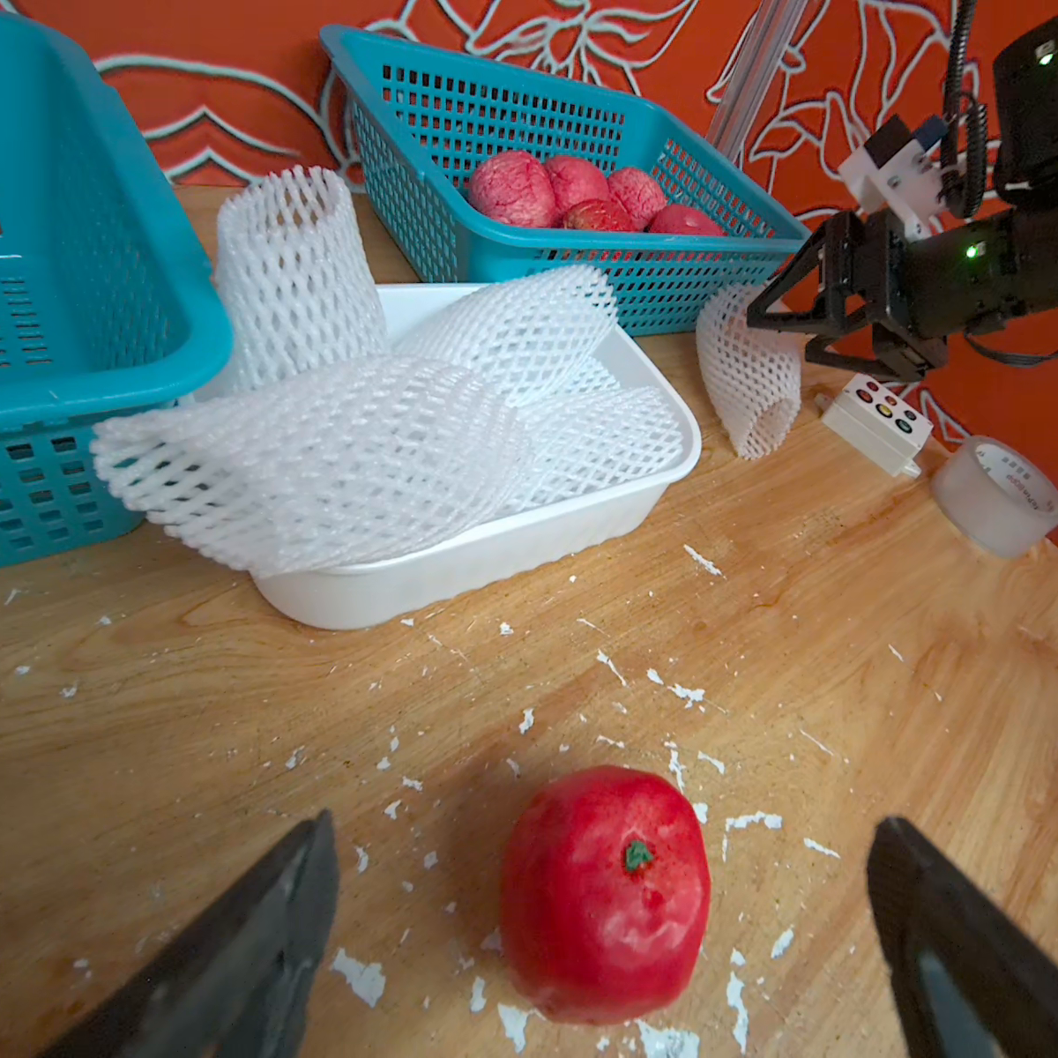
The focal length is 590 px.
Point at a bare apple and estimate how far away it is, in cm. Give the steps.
Location: (608, 897)
Endpoints: (499, 894), (710, 897)
Span in pixels = √((710 - 499)² + (897 - 894)²) = 211 px
Actual span ≈ 6.5 cm
Distance = focal length · actual span / span in pixels = 590 · 6.5 / 211 = 18.2 cm
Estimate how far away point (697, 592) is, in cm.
35.5
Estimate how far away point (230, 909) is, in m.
0.07
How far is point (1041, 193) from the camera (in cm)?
30.5
